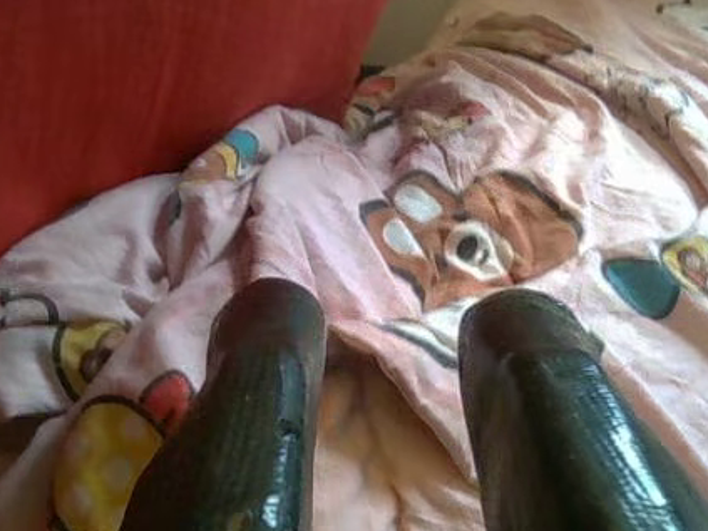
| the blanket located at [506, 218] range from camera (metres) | 0.53 |
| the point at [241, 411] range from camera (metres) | 0.07 |
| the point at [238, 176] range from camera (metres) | 0.47 |
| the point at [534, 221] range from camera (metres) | 0.53 |
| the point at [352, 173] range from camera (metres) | 0.54 |
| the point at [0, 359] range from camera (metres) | 0.32 |
